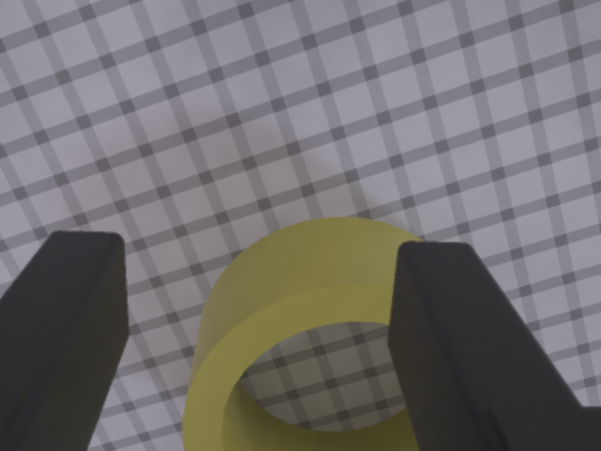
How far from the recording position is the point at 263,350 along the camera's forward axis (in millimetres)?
180

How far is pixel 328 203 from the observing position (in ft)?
0.708

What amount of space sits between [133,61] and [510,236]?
0.442 ft

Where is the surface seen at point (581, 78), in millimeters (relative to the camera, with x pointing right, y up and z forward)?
(85, 45, 204)

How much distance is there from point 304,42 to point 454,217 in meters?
0.076

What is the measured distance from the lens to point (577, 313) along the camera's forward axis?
23.6 centimetres

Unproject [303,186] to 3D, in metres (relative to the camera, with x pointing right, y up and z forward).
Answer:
(0.001, 0.013, 0.213)

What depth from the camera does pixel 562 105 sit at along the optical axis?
20.7cm

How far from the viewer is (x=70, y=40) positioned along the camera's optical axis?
192 mm

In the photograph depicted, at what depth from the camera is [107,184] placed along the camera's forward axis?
210 millimetres

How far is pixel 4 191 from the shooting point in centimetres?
20.9

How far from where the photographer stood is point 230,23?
0.632 feet

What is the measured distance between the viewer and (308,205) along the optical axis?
0.216 m

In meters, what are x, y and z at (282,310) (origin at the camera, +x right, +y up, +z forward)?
(-0.005, -0.023, 0.176)
